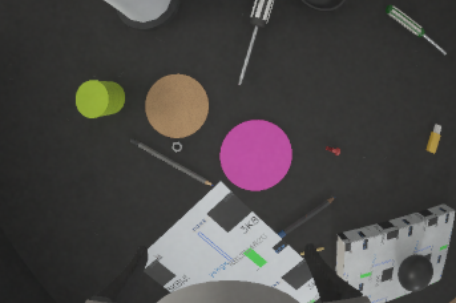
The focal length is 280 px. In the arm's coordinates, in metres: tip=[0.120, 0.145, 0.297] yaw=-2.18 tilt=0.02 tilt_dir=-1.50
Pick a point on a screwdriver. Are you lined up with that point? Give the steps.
Screwdriver: pixel (259, 16)
Spot straight below the gripper: (222, 160)
Gap right in the picture ≈ 0.052 m
Gap up in the picture ≈ 0.197 m
Picture right, in the arm's axes = (cos(yaw), sin(yaw)) = (cos(-2.18), sin(-2.18)) = (-0.572, -0.820)
Picture up, in the arm's axes = (-sin(yaw), cos(yaw)) = (0.820, -0.572)
Move = gap right × picture right + gap up × picture up = 0.052 × (-0.572, -0.820) + 0.197 × (0.820, -0.572) = (0.132, -0.155) m
Goal = tip + move = (0.120, 0.145) + (0.132, -0.155) = (0.252, -0.010) m
Length of the move = √(0.132² + (-0.155)²) = 0.204 m
Lined up (within 0.02 m)? 0.204 ≥ 0.02, so no
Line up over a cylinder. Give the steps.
Cylinder: pixel (99, 99)
Spot straight below the gripper: (222, 160)
Gap right in the picture ≈ -0.150 m
Gap up in the picture ≈ 0.094 m
Picture right, in the arm's axes = (cos(yaw), sin(yaw)) = (cos(-2.18), sin(-2.18)) = (-0.572, -0.820)
Picture up, in the arm's axes = (-sin(yaw), cos(yaw)) = (0.820, -0.572)
Move = gap right × picture right + gap up × picture up = -0.150 × (-0.572, -0.820) + 0.094 × (0.820, -0.572) = (0.163, 0.069) m
Goal = tip + move = (0.120, 0.145) + (0.163, 0.069) = (0.283, 0.214) m
Length of the move = √(0.163² + 0.069²) = 0.177 m
Lined up already (within 0.02 m)? 0.177 ≥ 0.02, so no
